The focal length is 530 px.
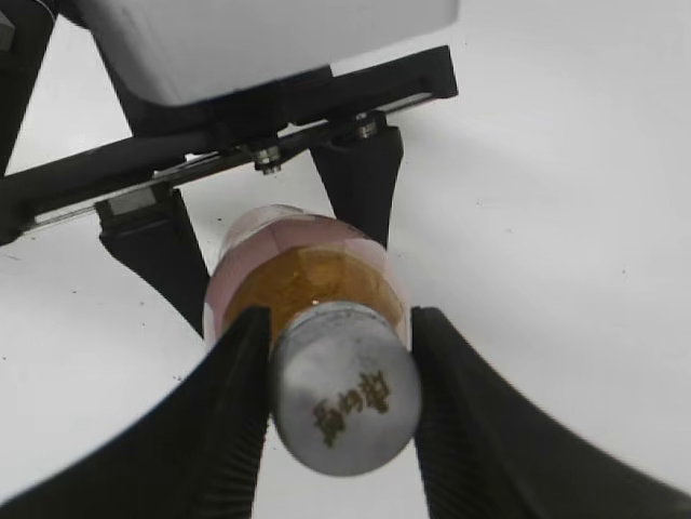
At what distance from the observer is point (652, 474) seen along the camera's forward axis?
38.1 centimetres

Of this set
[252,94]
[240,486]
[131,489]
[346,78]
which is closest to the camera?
[131,489]

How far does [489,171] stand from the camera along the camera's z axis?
13.53 inches

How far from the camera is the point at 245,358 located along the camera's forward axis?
0.310ft

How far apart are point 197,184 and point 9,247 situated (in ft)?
0.34

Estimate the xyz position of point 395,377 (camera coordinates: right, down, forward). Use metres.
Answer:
(0.009, 0.026, 0.099)

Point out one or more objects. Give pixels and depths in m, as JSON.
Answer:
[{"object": "cap", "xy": [346, 402], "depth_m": 0.097}]

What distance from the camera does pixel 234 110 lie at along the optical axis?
14.4 cm

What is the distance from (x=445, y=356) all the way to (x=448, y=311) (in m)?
0.25

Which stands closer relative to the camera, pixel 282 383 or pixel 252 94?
pixel 282 383

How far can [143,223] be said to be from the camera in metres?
0.16

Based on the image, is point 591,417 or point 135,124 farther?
point 591,417

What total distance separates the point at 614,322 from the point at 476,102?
0.18m

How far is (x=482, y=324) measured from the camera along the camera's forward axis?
0.35 m

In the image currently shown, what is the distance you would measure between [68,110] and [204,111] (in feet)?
0.63

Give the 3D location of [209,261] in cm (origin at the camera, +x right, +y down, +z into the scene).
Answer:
(-8.0, 1.2, 30.8)

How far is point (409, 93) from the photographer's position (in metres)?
0.19

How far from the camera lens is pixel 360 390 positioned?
0.319ft
